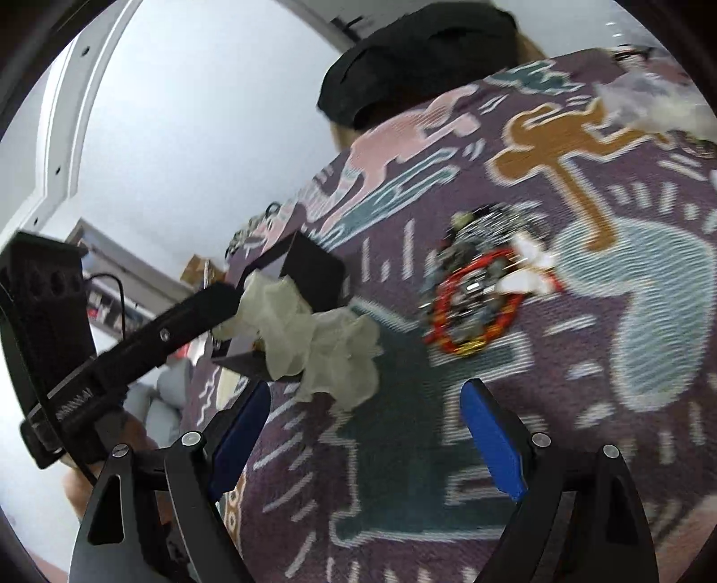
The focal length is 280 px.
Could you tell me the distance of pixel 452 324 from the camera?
0.476 ft

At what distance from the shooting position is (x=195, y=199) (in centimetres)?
174.8

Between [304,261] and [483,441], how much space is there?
0.187 meters

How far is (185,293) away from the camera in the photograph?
2.432m

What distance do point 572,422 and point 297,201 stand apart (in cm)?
46.8

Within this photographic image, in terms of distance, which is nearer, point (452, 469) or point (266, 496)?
point (452, 469)

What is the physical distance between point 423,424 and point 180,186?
230.3 cm

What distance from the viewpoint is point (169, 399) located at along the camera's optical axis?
1.493 meters

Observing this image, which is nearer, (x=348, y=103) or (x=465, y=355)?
(x=465, y=355)

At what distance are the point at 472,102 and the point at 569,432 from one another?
0.359 metres

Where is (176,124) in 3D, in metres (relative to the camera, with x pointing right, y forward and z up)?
(-1.242, 1.215, 1.229)

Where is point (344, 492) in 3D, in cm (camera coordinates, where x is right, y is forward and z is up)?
(-1.1, 14.5, -11.4)

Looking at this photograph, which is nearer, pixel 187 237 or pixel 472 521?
pixel 472 521

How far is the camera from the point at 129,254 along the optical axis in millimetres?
1971

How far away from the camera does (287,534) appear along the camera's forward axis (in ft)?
0.493

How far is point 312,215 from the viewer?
39.9cm

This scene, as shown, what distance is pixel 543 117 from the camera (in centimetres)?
17.3
